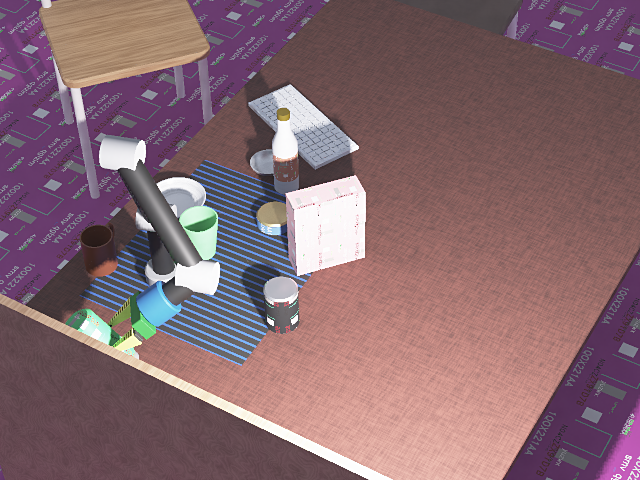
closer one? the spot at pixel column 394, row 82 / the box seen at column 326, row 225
The box seen at column 326, row 225

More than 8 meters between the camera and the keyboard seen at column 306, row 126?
No

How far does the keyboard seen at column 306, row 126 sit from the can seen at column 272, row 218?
0.36 meters

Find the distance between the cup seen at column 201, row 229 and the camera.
3.05 meters

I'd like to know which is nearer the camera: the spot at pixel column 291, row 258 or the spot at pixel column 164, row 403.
The spot at pixel column 164, row 403

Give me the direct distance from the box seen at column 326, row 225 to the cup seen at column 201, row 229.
0.32 meters

